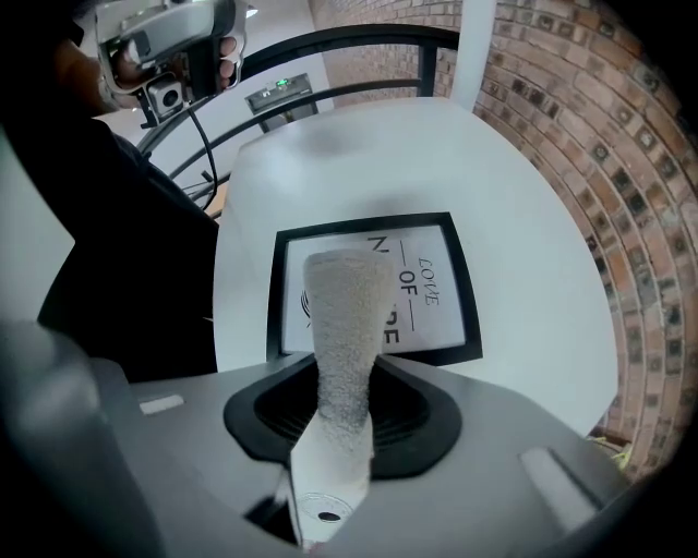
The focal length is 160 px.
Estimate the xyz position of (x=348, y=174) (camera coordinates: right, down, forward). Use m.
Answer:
(-0.002, -0.139, 0.206)

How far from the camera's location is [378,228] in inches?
6.68

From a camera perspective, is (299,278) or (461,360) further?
(299,278)

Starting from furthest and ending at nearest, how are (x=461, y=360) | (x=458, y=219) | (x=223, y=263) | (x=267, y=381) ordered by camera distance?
(x=223, y=263)
(x=458, y=219)
(x=461, y=360)
(x=267, y=381)

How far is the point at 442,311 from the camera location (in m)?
0.133

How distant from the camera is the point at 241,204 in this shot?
0.739ft

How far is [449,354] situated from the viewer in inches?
4.68

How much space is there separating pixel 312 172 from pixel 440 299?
0.237 meters

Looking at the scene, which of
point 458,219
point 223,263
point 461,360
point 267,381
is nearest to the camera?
point 267,381

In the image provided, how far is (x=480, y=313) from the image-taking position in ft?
0.419

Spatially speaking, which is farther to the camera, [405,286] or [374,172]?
[374,172]

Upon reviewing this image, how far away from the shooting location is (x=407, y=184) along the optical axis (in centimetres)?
18.7

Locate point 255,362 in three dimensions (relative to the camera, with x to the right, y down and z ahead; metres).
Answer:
(-0.097, 0.090, 0.145)

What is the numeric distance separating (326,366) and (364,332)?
0.031 metres

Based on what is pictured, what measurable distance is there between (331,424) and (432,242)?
17.7cm

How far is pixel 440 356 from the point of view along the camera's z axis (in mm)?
120

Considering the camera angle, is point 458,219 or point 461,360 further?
point 458,219

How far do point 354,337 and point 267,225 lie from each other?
18.5 centimetres

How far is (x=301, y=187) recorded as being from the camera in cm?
21.1

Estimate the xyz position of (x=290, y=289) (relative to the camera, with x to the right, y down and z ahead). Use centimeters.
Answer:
(-6.1, 1.4, 16.3)

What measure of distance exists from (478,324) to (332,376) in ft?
0.434

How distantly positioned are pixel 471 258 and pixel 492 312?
57mm

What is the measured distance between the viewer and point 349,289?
9.5cm
